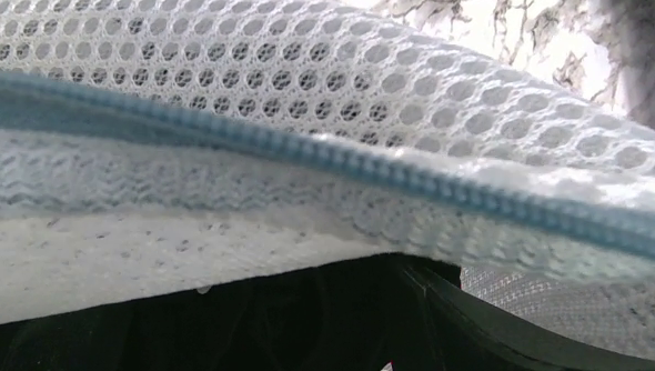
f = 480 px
what is distance between the surface at (83, 357) and the surface at (352, 102)
In m, please. Just the number. Answer: 0.081
Please compare the surface at (164, 226) and the surface at (83, 357) and say which is nearer to the camera. Answer: surface at (164, 226)
Estimate the camera's range to the surface at (601, 221). In m, please. Just the number. Answer: 0.074
From where this photo was taken, how far away is the surface at (352, 102)? In m, please. Just the number. Answer: 0.081
Work out how far the surface at (301, 97) is from the camera's viewpoint. In m, please. Just the number. Answer: 0.082
Estimate the distance from the camera to the surface at (49, 369). In m, please. Just the number. Answer: 0.086
